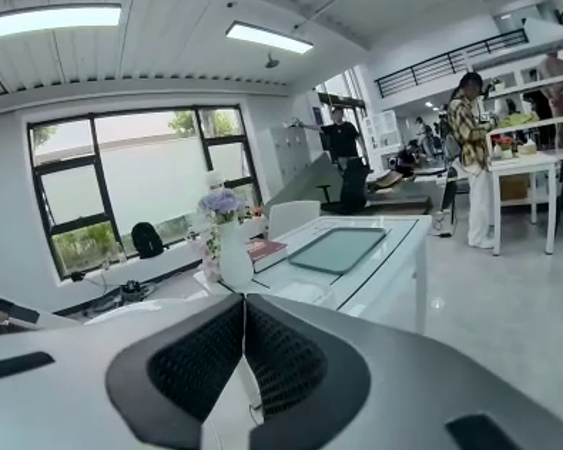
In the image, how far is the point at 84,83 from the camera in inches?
66.67

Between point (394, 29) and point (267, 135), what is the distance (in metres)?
2.823

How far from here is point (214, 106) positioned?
345.5 centimetres

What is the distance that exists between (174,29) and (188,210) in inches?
101.62

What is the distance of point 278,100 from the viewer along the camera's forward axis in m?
4.099

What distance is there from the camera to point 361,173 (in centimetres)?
305.5

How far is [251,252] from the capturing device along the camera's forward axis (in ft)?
2.605

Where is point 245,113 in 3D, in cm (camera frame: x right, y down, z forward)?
(-64.2, -212.4, 368.8)

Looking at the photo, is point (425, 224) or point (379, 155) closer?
point (425, 224)

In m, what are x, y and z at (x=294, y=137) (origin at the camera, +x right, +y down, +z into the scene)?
(0.266, -1.611, 3.778)

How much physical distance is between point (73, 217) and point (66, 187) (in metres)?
0.433

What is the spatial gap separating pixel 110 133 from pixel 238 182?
7.710 feet

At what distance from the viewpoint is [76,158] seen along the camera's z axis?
6.747ft

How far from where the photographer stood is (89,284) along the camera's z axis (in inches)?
82.07

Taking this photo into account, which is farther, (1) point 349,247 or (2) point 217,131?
(2) point 217,131

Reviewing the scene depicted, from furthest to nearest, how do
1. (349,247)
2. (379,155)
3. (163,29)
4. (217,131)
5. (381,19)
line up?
(379,155), (217,131), (381,19), (163,29), (349,247)

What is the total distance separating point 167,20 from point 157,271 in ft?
10.129

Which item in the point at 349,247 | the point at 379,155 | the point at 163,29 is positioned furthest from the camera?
the point at 379,155

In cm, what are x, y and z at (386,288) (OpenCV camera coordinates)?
(26.5, 16.2, 52.6)

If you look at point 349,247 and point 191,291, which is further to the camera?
point 191,291

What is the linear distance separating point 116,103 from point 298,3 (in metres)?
2.725

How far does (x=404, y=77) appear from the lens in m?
5.904

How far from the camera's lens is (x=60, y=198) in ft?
6.538
